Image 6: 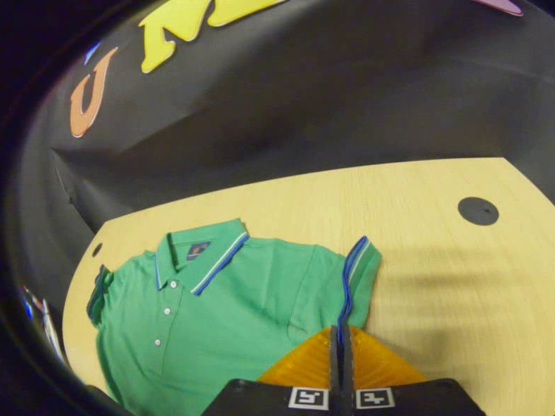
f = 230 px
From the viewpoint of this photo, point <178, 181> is 19.9 inches away.
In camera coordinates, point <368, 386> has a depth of 2.3 inches.
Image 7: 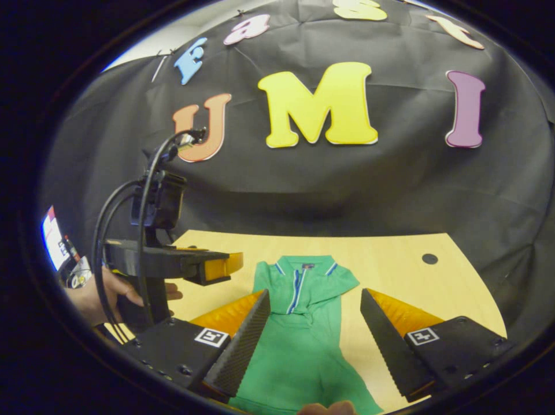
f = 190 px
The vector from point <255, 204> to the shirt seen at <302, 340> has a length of 21.3 inches.
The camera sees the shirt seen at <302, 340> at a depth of 10.7 inches.
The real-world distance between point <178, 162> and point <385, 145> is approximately 31.6 inches.
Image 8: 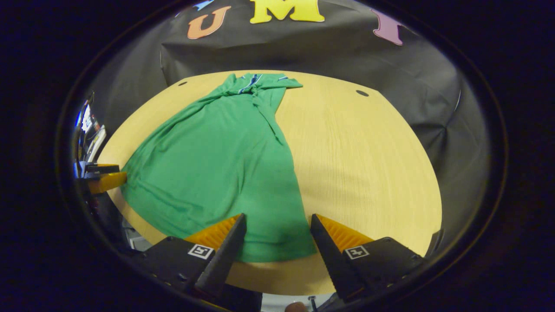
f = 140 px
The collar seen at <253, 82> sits 14.0 inches from the camera.
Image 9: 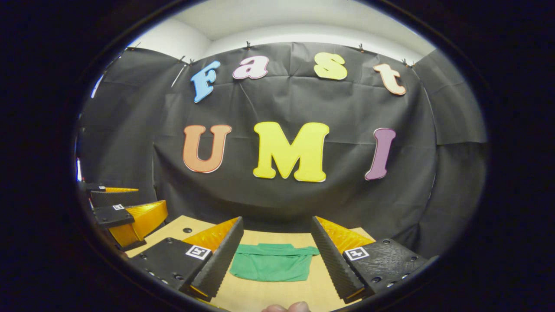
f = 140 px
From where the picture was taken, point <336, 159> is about 24.3 inches away.
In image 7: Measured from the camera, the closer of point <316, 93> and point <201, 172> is point <316, 93>.
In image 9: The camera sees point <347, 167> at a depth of 23.8 inches.
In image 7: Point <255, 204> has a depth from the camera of 27.5 inches.
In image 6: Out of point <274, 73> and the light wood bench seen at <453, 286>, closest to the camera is the light wood bench seen at <453, 286>.
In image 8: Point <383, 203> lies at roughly 6.1 inches from the camera.
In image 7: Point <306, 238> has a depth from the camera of 24.7 inches.
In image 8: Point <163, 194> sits 5.6 inches from the camera.
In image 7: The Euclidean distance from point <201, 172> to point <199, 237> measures 11.8 inches.
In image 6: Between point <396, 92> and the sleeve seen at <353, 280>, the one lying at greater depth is point <396, 92>.
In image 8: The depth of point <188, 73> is 23.9 inches.
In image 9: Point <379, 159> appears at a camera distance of 22.7 inches.
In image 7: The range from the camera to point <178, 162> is 28.4 inches.
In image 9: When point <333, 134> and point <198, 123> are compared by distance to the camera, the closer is point <333, 134>.
